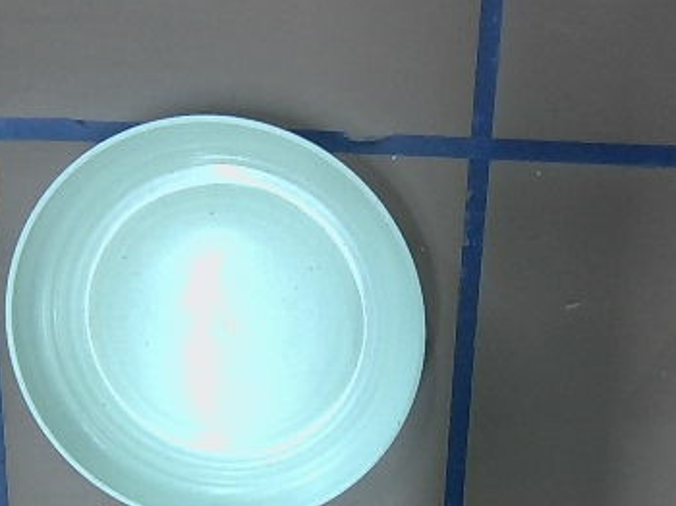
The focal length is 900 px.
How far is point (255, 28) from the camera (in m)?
0.41
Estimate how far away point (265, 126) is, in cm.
39.4
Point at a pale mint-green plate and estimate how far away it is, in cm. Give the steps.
Location: (215, 300)
Edge pixels: (6, 321), (423, 321)
Size in the image = 423 - 6 = 417 px
Physical size ≈ 19.3 cm
Depth = focal length * physical size / size in the image = 900 * 19.3 / 417 = 41.7 cm
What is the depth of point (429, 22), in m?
0.41
